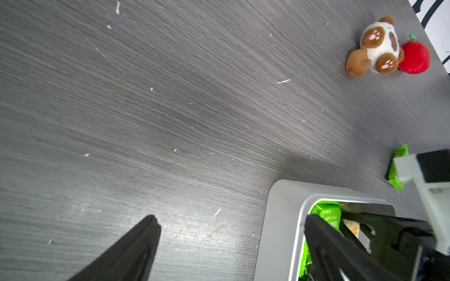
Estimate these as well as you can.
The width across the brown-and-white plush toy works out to 3.2 inches.
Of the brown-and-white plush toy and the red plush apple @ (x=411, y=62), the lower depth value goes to the brown-and-white plush toy.
